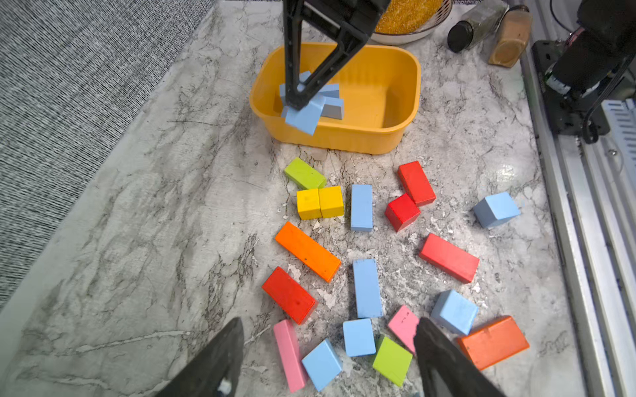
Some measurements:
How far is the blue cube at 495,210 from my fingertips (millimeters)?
Around 262 millimeters.
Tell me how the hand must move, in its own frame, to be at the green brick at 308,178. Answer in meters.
0.023 meters left, then 0.027 meters down, then 0.233 meters forward.
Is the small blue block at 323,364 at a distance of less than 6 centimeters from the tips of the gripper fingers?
No.
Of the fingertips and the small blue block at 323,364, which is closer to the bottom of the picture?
The small blue block at 323,364.
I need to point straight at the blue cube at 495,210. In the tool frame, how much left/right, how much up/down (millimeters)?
199 millimeters right, then 38 millimeters down.
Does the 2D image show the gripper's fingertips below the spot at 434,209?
Yes.
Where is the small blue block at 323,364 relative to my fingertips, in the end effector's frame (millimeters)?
2 millimeters left, then 140 millimeters down, then 63 millimeters forward.
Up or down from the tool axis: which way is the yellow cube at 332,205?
Down.
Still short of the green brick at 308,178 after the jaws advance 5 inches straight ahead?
Yes.
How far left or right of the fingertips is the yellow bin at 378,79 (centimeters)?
9.2 centimeters right.
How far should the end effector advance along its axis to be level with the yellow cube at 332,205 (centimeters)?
Around 18.6 centimeters.
